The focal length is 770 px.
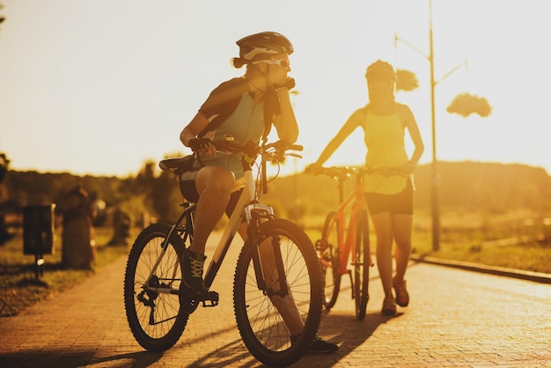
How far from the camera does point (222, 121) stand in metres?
4.91

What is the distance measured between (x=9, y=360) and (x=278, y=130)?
7.76 feet

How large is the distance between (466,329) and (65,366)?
3.22 metres

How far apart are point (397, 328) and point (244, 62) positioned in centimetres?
270

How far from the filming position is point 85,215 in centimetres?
1417

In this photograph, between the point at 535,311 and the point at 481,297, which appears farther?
the point at 481,297

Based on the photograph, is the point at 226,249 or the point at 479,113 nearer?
the point at 226,249

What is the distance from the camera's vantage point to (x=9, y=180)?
76.2 feet

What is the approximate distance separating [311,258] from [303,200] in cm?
7281

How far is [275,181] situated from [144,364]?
74.2 inches

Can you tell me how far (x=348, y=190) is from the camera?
305 inches

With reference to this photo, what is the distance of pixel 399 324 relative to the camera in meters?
6.61

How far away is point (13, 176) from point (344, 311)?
67.8ft

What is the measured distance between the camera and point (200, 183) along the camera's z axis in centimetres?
493

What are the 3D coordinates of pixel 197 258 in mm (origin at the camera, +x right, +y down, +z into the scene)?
(-496, 474, 4883)

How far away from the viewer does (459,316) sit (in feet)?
23.5

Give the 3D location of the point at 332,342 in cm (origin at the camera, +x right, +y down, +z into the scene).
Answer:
(41, 116, 558)

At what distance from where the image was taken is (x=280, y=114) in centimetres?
499

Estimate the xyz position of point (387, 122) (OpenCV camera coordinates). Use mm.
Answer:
(1064, -580, 7266)

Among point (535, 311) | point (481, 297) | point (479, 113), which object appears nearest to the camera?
point (535, 311)

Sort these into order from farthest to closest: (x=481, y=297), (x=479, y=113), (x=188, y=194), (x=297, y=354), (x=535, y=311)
1. (x=479, y=113)
2. (x=481, y=297)
3. (x=535, y=311)
4. (x=188, y=194)
5. (x=297, y=354)

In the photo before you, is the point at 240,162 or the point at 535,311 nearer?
the point at 240,162

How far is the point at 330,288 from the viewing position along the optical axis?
7.98 metres
